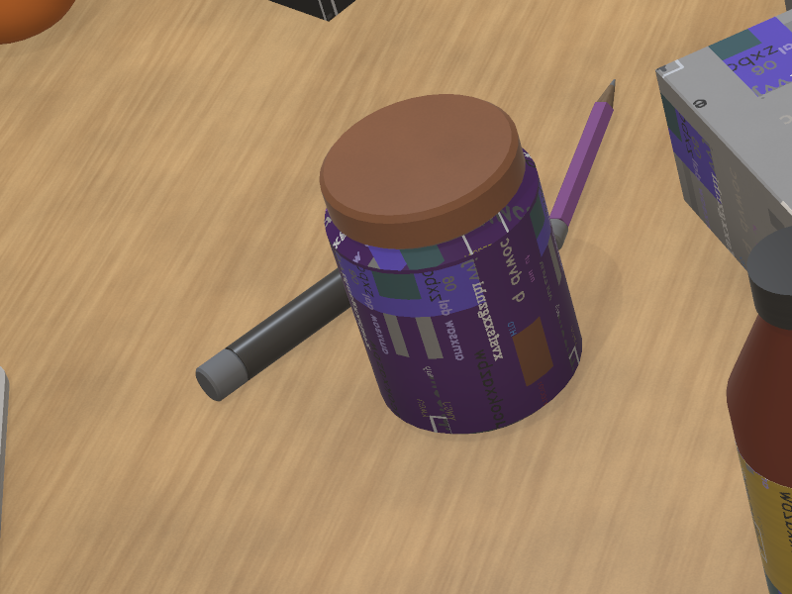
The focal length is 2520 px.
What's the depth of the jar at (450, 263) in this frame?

84.3 cm

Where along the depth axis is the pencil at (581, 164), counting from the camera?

99.0 cm

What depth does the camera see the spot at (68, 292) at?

102.5 cm

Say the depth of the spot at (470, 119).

86.8 cm

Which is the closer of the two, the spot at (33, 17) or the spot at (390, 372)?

The spot at (390, 372)

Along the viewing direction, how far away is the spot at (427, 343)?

86.7 cm

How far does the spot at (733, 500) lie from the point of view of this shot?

84.4 cm

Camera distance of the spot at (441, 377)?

87.7 cm

